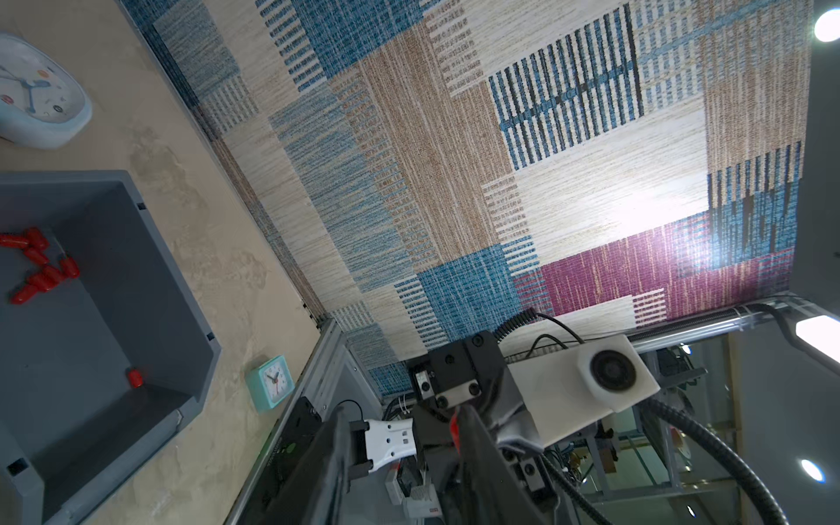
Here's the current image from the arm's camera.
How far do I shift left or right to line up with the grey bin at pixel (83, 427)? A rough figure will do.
That's 31 centimeters to the left.
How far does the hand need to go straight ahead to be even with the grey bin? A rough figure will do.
About 12 centimeters, forward only.
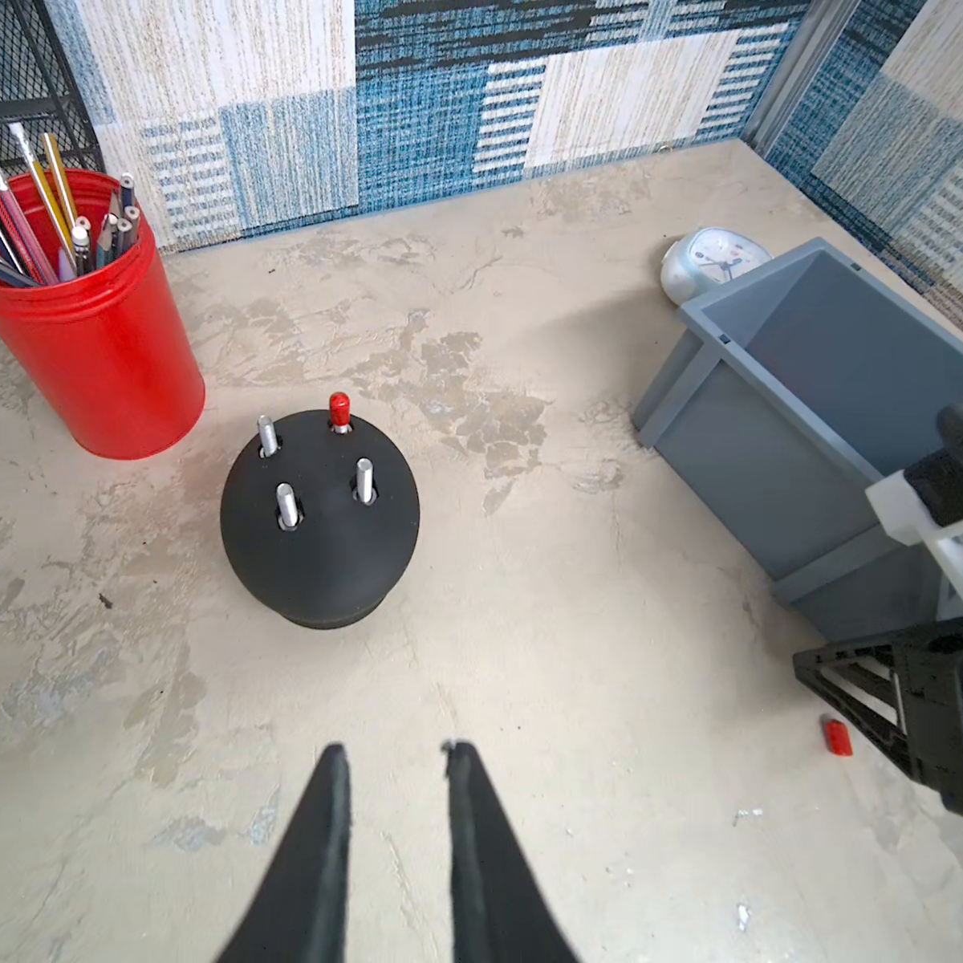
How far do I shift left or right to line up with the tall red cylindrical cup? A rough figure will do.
That's 18 centimeters to the left.
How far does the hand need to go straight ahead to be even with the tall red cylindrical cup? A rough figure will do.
About 25 centimeters, forward only.
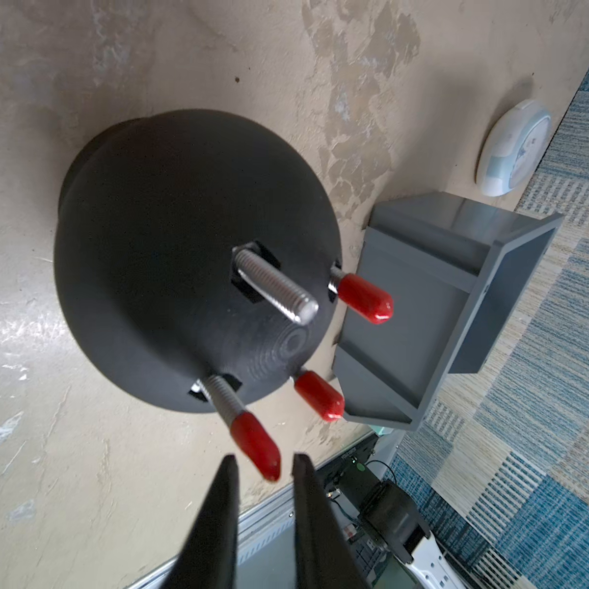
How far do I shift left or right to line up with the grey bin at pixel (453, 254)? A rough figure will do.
That's 15 centimeters to the right.
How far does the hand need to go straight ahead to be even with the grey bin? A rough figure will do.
About 18 centimeters, forward only.
